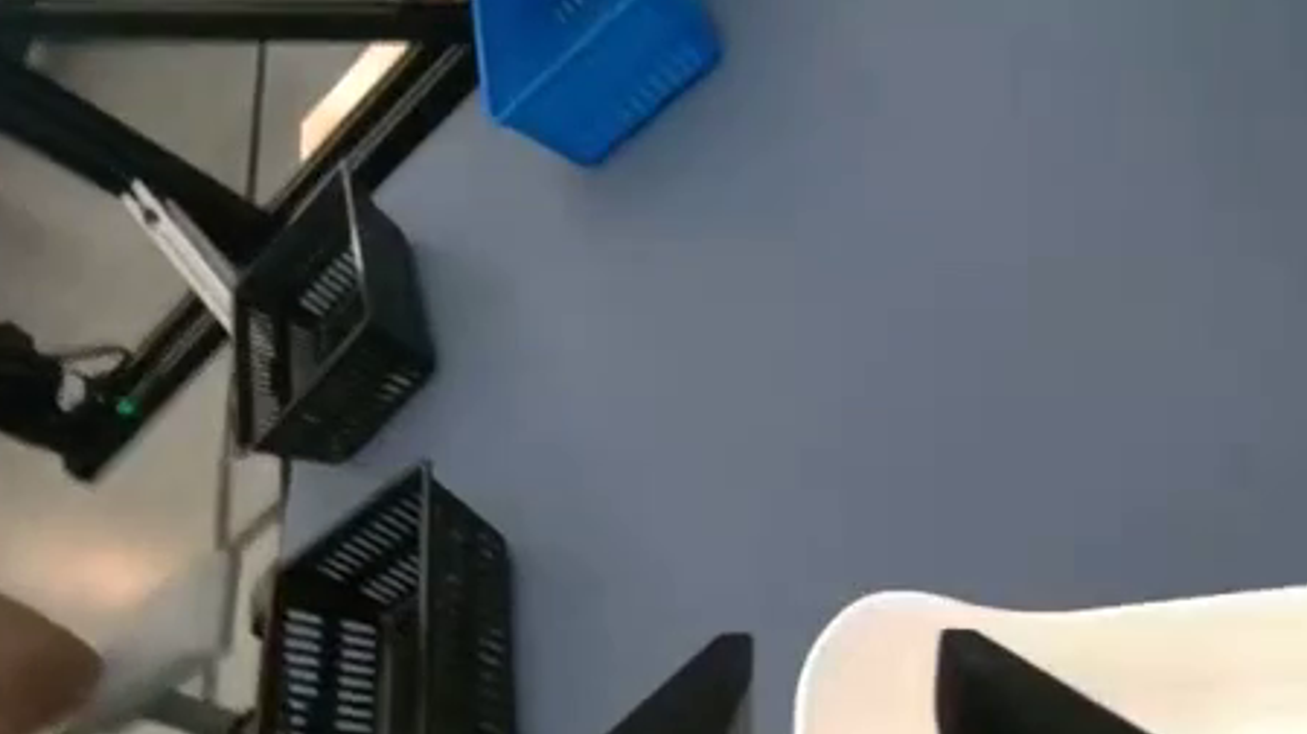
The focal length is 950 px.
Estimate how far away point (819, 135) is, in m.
0.392
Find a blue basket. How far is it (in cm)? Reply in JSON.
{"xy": [595, 45], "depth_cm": 42.0}
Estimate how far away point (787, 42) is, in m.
0.427
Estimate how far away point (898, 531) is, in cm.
30.5
